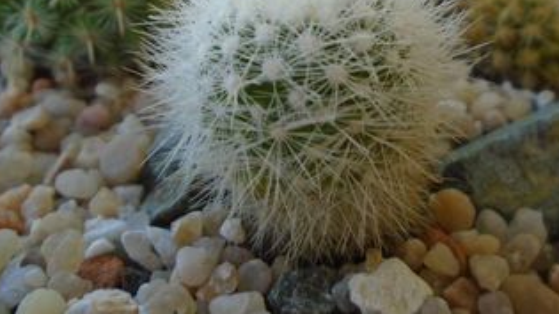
Depth order question: does the green cactus body located at (524, 34) come after the white fuzzy cactus located at (307, 87) going away from the camera? -> yes
Depth order question: does point (259, 153) come after the small stone located at (542, 160) going away from the camera? -> no
Depth order question: does the pebble located at (123, 158) come after point (373, 139) going away from the camera? -> yes
What's the depth to point (394, 137)? In cm, please. Answer in a sentence. -> From the lens, point (394, 137) is about 18.3 centimeters away.
If I'm looking through this camera, how far away is point (247, 73)? In cm, please. Answer in a sentence. -> Point (247, 73) is at a depth of 17.7 centimeters.
Distance between the white fuzzy cactus located at (307, 87) and the pebble located at (123, 158) please
In cm, please. Answer in a sentence. -> distance from the white fuzzy cactus located at (307, 87) to the pebble located at (123, 158) is roughly 5.6 centimeters
Based on this photo, what's the distance between the small stone located at (542, 160) and the green cactus body located at (524, 34)? In cm, please. Answer in a sentence. -> As the crow flies, the small stone located at (542, 160) to the green cactus body located at (524, 34) is 3.9 centimeters.
